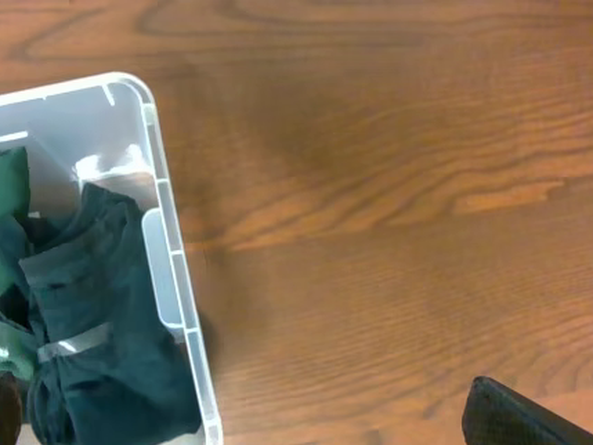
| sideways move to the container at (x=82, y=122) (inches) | 5.0 to the left |
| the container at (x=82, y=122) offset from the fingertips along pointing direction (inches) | 11.4 |
